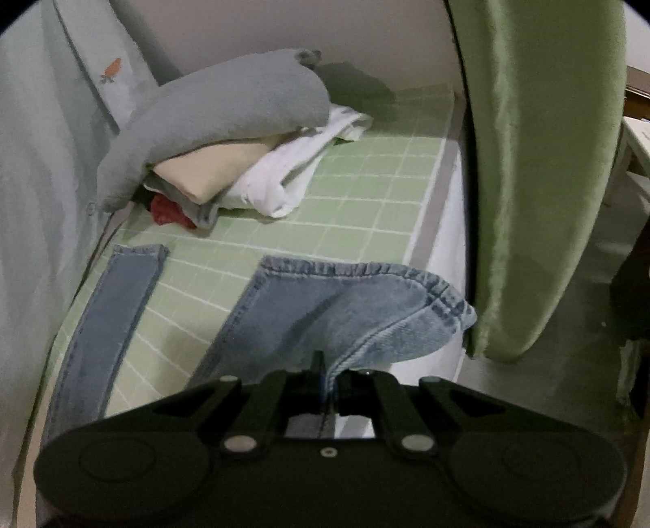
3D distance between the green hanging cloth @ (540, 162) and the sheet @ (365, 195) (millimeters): 226
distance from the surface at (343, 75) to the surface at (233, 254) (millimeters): 341
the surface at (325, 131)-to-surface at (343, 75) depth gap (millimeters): 91
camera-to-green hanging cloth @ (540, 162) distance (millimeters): 282
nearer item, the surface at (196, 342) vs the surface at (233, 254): surface at (196, 342)
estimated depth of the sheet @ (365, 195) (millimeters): 303
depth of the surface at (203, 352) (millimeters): 269
